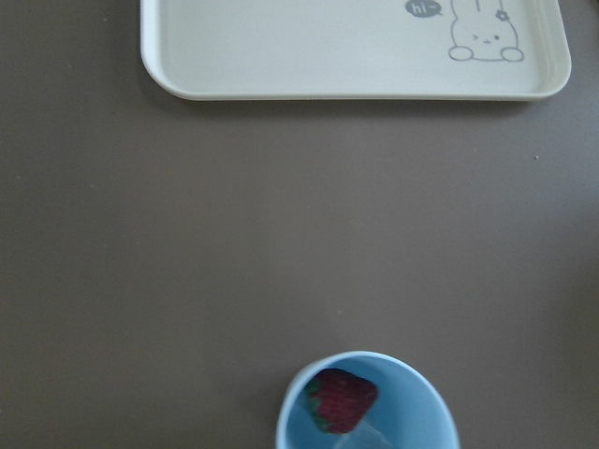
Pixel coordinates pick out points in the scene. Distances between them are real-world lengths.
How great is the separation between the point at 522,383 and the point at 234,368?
0.183 meters

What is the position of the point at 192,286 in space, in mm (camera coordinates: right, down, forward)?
(-66, 37, 267)

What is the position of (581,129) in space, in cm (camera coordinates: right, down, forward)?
(21.0, -7.3, 32.3)

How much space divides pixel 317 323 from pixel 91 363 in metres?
0.135

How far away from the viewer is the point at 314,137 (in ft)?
0.974

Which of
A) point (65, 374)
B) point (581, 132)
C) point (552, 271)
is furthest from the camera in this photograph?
point (581, 132)

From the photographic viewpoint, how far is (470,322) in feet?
0.927

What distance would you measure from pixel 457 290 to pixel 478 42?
0.615 feet

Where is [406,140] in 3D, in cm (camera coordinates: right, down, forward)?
(7.5, -6.0, 30.5)

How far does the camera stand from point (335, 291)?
27.7 cm

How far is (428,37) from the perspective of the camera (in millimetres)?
322

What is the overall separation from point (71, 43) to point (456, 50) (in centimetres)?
27.1

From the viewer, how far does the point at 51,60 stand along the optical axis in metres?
0.287

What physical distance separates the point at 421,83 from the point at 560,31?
4.71 inches

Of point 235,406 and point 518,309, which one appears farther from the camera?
point 518,309

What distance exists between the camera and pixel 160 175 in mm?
279

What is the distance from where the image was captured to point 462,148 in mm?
308

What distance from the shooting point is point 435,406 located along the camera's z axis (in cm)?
19.0

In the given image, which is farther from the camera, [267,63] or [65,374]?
[267,63]

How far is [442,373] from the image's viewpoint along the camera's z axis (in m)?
0.273

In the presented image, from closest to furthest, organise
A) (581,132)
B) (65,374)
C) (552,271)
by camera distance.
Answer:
(65,374), (552,271), (581,132)

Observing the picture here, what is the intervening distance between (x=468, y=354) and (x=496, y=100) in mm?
178
